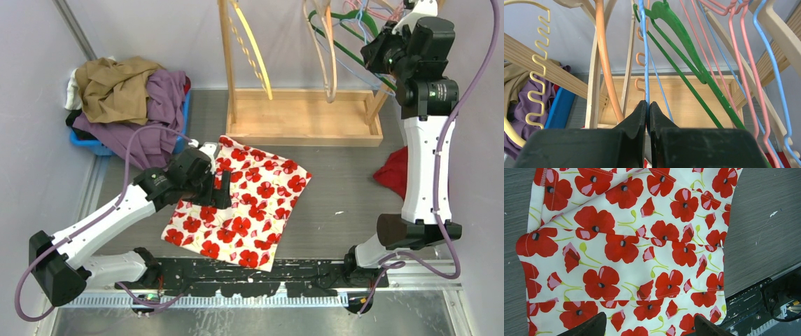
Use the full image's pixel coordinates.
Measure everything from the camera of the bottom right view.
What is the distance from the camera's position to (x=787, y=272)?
17.54 inches

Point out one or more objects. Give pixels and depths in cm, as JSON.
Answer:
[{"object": "skirt", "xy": [623, 248], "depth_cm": 26.8}]

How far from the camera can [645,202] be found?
274mm

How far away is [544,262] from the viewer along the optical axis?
0.23 meters

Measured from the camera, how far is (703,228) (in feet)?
1.10

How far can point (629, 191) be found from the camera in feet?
0.83

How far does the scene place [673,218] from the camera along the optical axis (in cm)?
30.2

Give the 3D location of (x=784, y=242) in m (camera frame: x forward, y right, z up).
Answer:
(0.430, 0.379, 0.030)

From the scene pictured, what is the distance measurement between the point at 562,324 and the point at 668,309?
0.634 ft

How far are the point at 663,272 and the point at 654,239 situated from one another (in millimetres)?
67

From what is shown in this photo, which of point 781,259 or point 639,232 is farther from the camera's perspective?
point 781,259

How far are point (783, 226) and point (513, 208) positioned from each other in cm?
60.4

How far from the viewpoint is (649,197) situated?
10.79 inches

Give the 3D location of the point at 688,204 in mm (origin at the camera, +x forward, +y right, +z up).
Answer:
(311, 74, 100)

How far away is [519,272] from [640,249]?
0.20 meters

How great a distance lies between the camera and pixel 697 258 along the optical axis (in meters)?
0.33

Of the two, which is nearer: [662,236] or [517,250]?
[517,250]

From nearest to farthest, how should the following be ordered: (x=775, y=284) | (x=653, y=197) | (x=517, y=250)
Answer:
1. (x=517, y=250)
2. (x=653, y=197)
3. (x=775, y=284)
